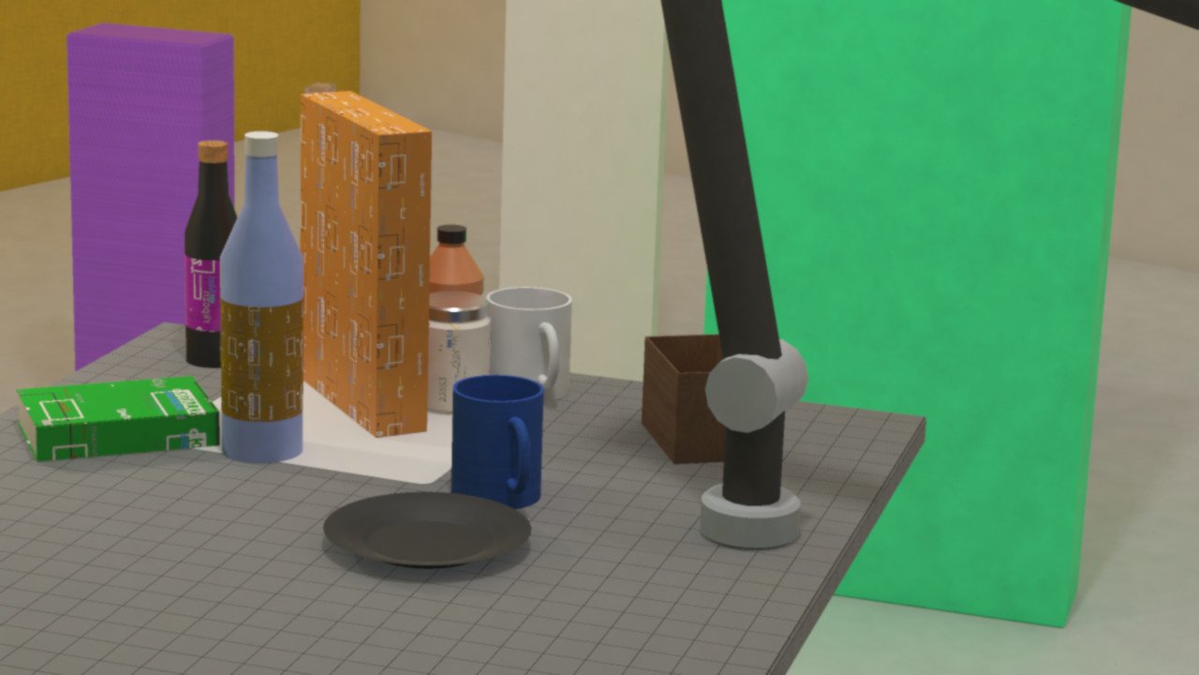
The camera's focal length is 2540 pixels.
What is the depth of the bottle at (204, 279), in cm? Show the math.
Real span: about 23.6 cm
Endpoints: (195, 365), (220, 141)
Apparent span = sqrt((220 - 195)^2 + (365 - 141)^2) = 225 px
Distance = focal length * real span / apparent span = 2540 * 23.6 / 225 = 266.4 cm
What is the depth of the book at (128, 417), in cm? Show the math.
Real span: about 18.9 cm
Endpoints: (19, 426), (218, 410)
Apparent span = sqrt((218 - 19)^2 + (426 - 410)^2) = 200 px
Distance = focal length * real span / apparent span = 2540 * 18.9 / 200 = 240.0 cm
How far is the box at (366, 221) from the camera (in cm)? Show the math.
Real span: about 32.1 cm
Endpoints: (366, 98), (366, 428)
Apparent span = 428 - 98 = 330 px
Distance = focal length * real span / apparent span = 2540 * 32.1 / 330 = 247.1 cm
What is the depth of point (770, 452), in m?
2.171
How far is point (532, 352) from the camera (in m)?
2.535
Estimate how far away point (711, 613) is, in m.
2.038
